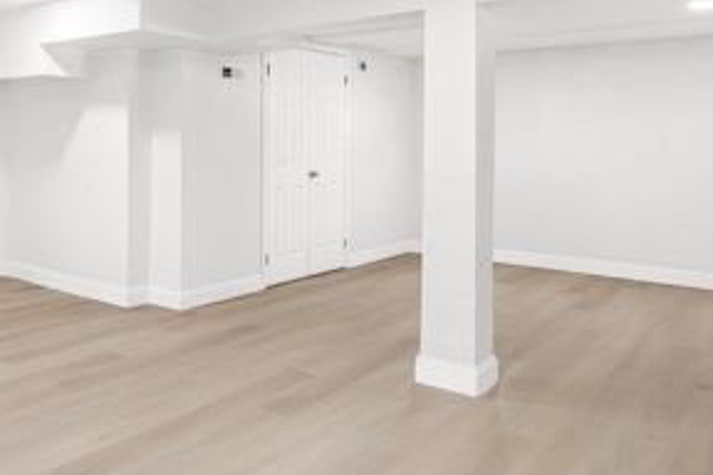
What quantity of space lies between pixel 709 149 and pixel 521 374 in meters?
3.64

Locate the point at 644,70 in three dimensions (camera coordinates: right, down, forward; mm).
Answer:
(2503, -1541, 6835)

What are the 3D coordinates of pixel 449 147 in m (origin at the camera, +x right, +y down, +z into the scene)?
(0.44, -0.47, 3.65)

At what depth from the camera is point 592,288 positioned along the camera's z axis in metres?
6.54

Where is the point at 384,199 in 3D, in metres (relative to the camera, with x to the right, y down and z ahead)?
(0.25, -0.44, 7.81)

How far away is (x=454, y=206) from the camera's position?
3.66 m

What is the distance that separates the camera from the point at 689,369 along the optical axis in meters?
4.39

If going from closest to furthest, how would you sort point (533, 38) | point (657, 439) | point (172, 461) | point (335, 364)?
point (172, 461) < point (657, 439) < point (335, 364) < point (533, 38)

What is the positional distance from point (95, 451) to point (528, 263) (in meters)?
5.62

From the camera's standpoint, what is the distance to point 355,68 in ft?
23.6

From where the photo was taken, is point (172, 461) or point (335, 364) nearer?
point (172, 461)

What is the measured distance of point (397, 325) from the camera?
16.3 ft

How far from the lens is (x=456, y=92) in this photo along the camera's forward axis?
359cm

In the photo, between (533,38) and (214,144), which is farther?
(533,38)

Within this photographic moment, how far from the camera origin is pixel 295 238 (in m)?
6.35

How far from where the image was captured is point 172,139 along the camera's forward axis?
16.5 ft

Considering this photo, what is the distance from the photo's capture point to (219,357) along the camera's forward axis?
3970mm

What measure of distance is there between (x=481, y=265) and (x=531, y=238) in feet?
13.0

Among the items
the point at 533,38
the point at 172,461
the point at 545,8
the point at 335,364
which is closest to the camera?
the point at 172,461

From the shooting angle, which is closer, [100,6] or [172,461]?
[172,461]

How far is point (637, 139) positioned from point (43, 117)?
5.41 metres

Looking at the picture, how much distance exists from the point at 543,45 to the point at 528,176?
51.5 inches

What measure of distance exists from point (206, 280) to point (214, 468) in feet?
9.19
